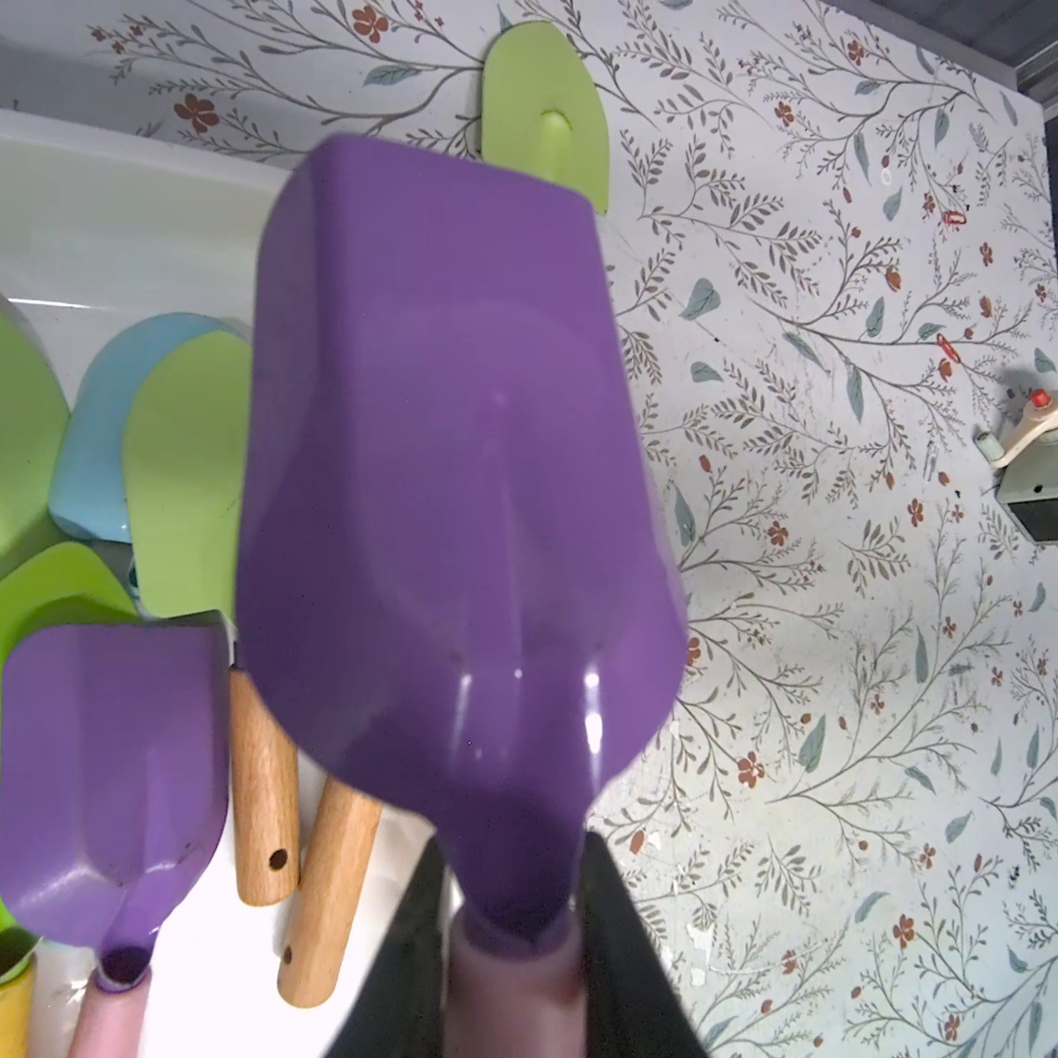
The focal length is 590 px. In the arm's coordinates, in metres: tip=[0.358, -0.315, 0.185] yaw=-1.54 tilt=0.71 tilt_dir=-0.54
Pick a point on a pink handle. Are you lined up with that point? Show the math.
Pink handle: at (514, 1001)
Where the gripper would land if lowered vertically: (341, 702)
Gap right in the image ≈ -0.010 m (measured in the arm's xy plane; from this camera angle, the point appears right of the landing spot)
Gap up in the image ≈ -0.004 m
Image right, in the arm's axes = (cos(yaw), sin(yaw)) = (cos(-1.54), sin(-1.54)) = (0.031, -1.000)
Image up, in the arm's axes = (-sin(yaw), cos(yaw)) = (1.000, 0.031)
Move = gap right × image right + gap up × image up = -0.010 × (0.031, -1.000) + (-0.004) × (1.000, 0.031) = (-0.004, 0.010) m
Target = tip + move = (0.358, -0.315) + (-0.004, 0.010) = (0.354, -0.305) m
Length of the move = √((-0.004)² + 0.010²) = 0.011 m
Lined up (within 0.02 m)? 0.011 < 0.02, so yes
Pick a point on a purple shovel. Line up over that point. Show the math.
Purple shovel: at (115, 696)
Where the gripper would land if lowered vertically: (341, 702)
Gap right in the image ≈ -0.073 m
Gap up in the image ≈ 0.013 m
Image right, in the arm's axes = (cos(yaw), sin(yaw)) = (cos(-1.54), sin(-1.54)) = (0.031, -1.000)
Image up, in the arm's axes = (-sin(yaw), cos(yaw)) = (1.000, 0.031)
Move = gap right × image right + gap up × image up = -0.073 × (0.031, -1.000) + 0.013 × (1.000, 0.031) = (0.011, 0.073) m
Target = tip + move = (0.358, -0.315) + (0.011, 0.073) = (0.369, -0.242) m
Length of the move = √(0.011² + 0.073²) = 0.074 m
Already lined up (within 0.02 m)? 0.074 ≥ 0.02, so no
